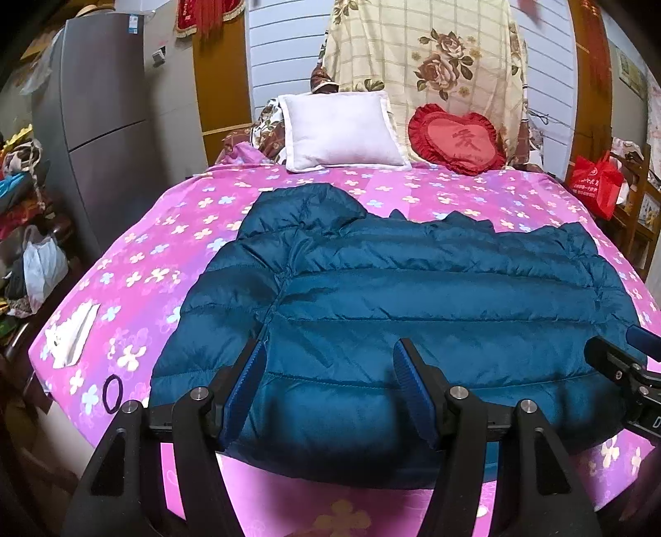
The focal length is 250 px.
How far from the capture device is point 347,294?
0.199 metres

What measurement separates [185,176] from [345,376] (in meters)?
1.747

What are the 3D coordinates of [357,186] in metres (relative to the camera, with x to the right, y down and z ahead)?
(0.066, -0.227, 0.611)

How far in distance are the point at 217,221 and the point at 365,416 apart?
1.622 ft

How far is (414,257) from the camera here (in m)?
0.212

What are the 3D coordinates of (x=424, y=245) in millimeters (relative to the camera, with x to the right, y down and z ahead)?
(85, -29, 218)

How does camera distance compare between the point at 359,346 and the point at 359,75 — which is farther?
the point at 359,75

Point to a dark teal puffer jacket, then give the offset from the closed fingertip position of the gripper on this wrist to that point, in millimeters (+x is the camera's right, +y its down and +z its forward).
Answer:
[413,298], offset (63, -19, 55)

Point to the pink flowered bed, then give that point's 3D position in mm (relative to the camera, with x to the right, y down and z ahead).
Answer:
(174, 231), at (-347, -100, 481)

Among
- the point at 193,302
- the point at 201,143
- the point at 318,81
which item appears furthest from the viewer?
the point at 201,143

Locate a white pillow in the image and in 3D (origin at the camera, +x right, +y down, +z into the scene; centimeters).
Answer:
[343,132], at (4.1, -47.1, 73.4)

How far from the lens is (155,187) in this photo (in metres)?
1.095

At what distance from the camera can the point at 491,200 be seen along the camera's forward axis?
0.568 m

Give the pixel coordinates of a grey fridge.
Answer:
[108,120]

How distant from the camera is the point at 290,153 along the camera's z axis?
74.7 centimetres

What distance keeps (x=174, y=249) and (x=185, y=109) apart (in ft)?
4.188

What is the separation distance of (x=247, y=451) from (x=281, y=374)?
61mm

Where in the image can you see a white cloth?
(72, 331)

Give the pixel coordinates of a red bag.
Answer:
(595, 186)

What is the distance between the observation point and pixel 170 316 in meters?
0.291

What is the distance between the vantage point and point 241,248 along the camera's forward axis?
0.245 m

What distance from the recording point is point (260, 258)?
0.247 meters

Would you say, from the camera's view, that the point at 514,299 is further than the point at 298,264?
No
